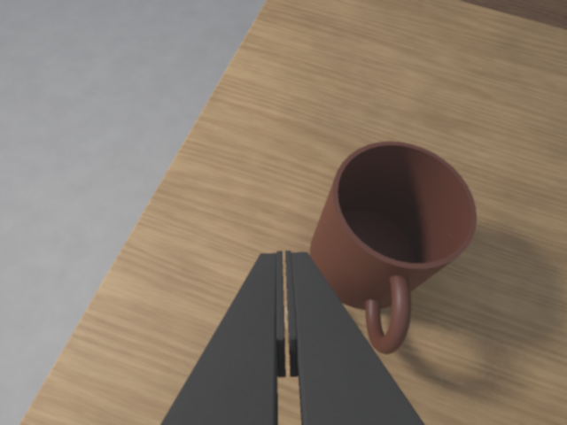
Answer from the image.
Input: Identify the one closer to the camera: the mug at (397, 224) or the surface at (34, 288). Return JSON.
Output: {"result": "mug at (397, 224)"}
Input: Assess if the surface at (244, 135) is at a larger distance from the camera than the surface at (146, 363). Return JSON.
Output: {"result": true}
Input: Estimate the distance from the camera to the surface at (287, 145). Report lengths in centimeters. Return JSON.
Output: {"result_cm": 34.0}
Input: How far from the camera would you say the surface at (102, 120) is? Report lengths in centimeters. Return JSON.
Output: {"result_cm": 113.7}
